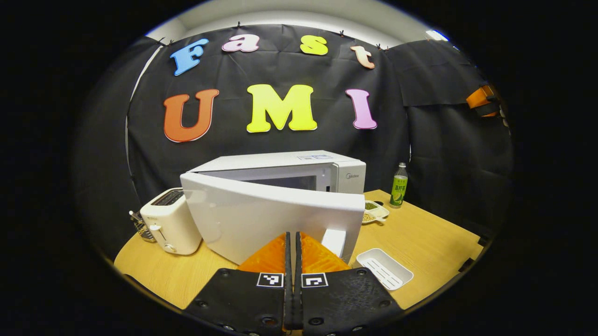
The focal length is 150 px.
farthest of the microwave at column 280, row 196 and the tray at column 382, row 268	The tray.
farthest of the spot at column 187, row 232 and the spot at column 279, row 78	The spot at column 279, row 78.
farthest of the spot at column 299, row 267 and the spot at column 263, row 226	The spot at column 263, row 226.
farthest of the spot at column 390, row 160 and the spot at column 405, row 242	The spot at column 390, row 160.
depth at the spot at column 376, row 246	304 mm.
